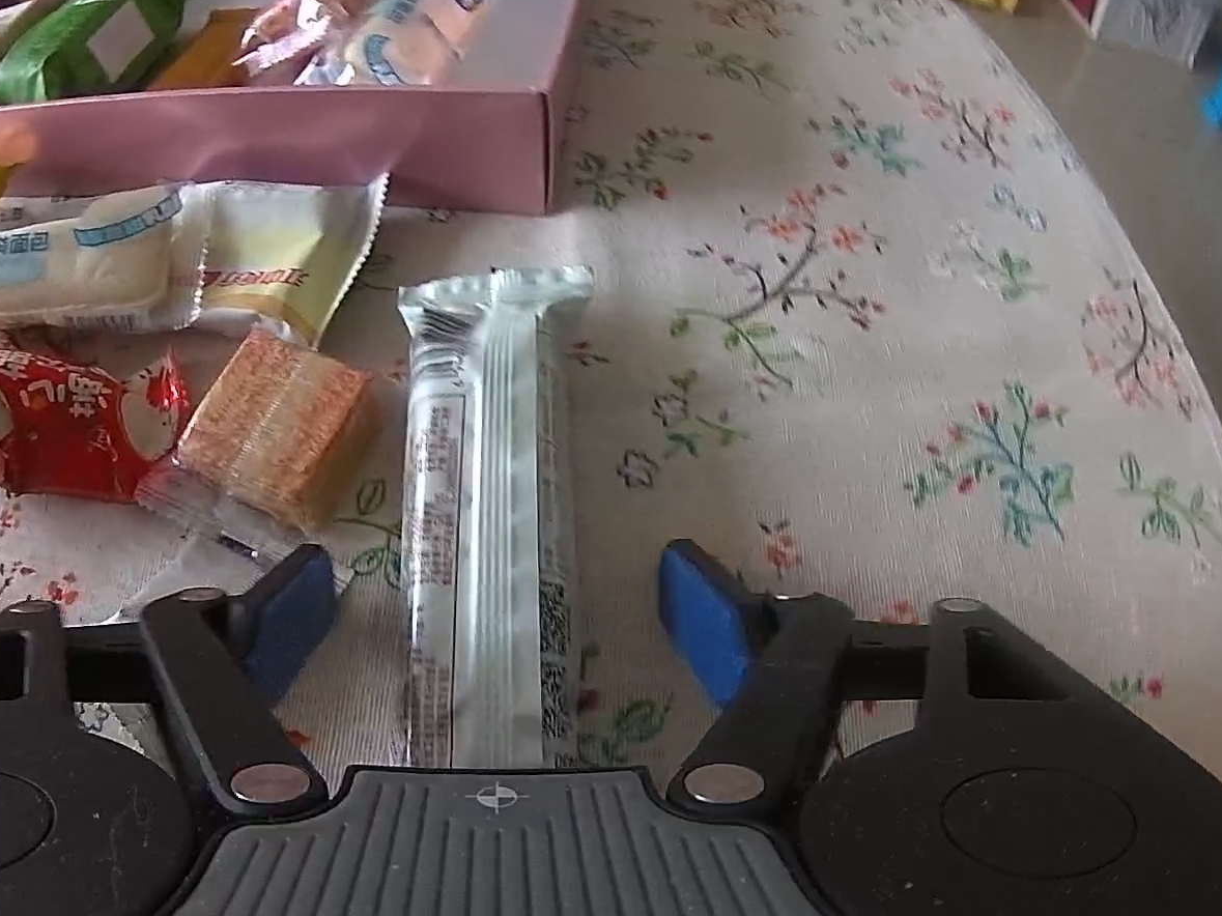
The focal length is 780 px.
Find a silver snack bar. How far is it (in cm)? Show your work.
Position in the image: (489, 517)
Edge pixels: (402, 517), (569, 517)
Size in pixels = 569 − 402 = 167 px
Physical size ≈ 2.9 cm
Distance from the camera = focal length × physical size / size in pixels = 780 × 2.9 / 167 = 13.5 cm
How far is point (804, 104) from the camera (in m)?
0.26
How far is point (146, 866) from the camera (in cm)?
4.4
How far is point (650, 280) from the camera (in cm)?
21.3
